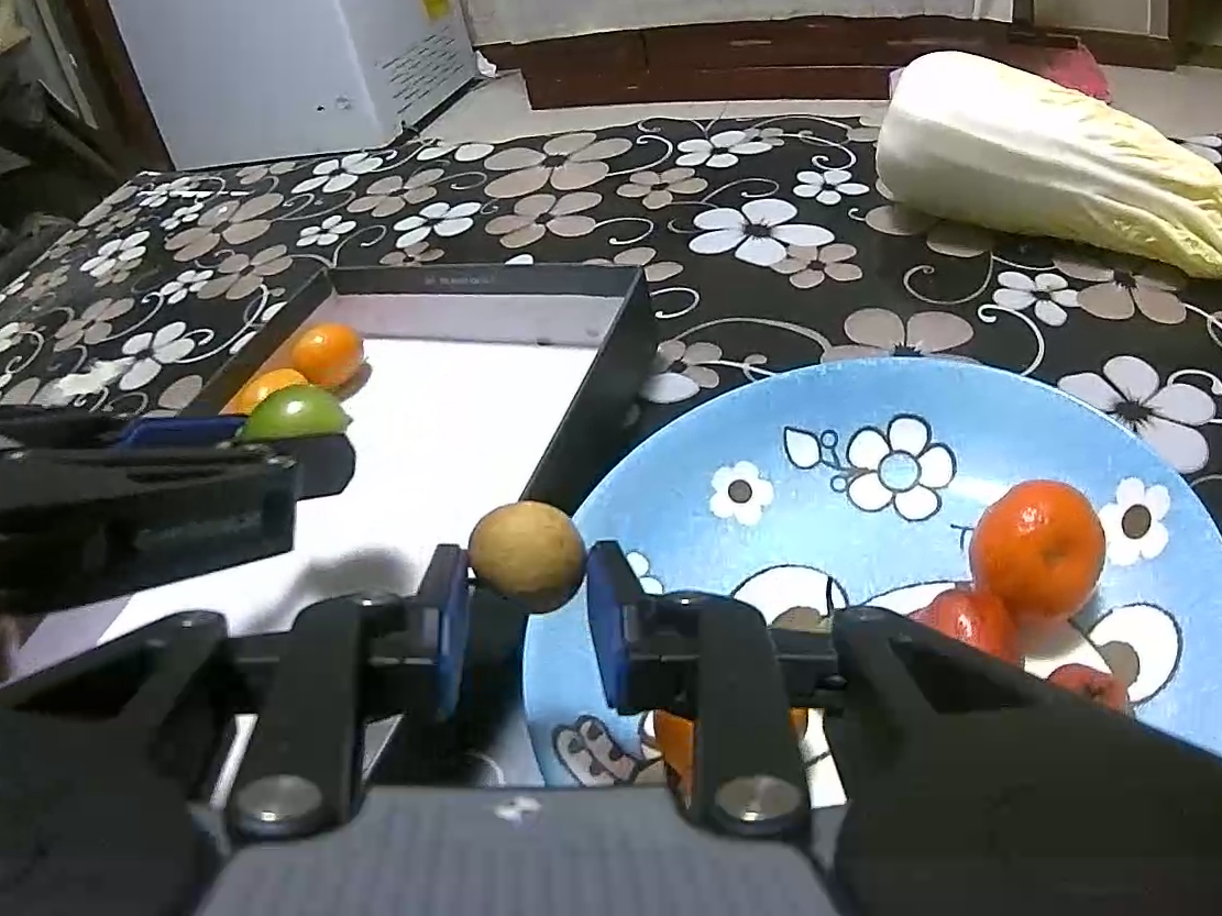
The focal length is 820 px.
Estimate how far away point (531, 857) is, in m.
0.050
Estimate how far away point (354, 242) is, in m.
0.530
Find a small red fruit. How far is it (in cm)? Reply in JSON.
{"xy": [976, 618], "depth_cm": 17.7}
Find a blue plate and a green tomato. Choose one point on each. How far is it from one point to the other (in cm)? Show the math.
Blue plate: pixel (835, 484), depth ~ 26.3 cm
Green tomato: pixel (303, 409), depth ~ 24.6 cm
Difference in the image plane ~ 17.6 cm
Depth difference = 26.3 - 24.6 = 1.7 cm
Straight-line distance = sqrt(difference in the image plane**2 + depth difference**2) = sqrt(17.6**2 + 1.7**2) = 17.7 cm
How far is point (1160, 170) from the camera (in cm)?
28.9
